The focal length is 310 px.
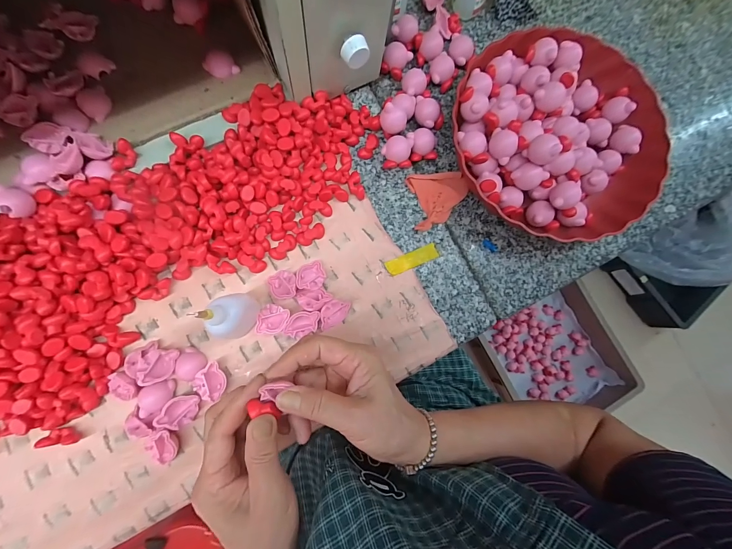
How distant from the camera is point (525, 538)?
0.606 ft

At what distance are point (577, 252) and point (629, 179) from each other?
104mm

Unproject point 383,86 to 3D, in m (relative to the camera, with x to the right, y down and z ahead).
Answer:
(0.021, -0.234, 0.383)

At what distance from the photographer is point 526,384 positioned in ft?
3.601

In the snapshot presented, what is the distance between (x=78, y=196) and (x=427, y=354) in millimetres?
378

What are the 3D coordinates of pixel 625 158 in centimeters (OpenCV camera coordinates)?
(32.0, -14.3, 37.9)

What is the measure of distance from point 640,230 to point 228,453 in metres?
0.512

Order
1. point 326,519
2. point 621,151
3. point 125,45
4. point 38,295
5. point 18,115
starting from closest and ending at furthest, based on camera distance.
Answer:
point 326,519 → point 38,295 → point 18,115 → point 125,45 → point 621,151

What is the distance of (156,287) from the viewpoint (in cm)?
30.1

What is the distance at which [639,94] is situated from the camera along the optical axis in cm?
36.6

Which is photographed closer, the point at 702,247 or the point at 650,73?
the point at 650,73

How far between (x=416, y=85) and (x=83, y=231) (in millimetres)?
378

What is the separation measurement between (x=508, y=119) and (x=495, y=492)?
0.345m

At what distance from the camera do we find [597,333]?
106.2cm

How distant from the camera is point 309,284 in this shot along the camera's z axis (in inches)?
12.08

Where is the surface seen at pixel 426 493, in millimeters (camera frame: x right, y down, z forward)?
(49, 177, 249)

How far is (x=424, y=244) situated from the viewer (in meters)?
0.349

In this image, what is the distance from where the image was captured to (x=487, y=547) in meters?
0.190

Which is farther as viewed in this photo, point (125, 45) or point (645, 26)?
point (645, 26)

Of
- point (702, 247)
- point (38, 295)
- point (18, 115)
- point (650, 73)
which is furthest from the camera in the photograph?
point (702, 247)

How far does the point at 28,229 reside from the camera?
0.279m

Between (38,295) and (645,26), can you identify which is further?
(645,26)

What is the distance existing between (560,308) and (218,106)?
1.228 meters
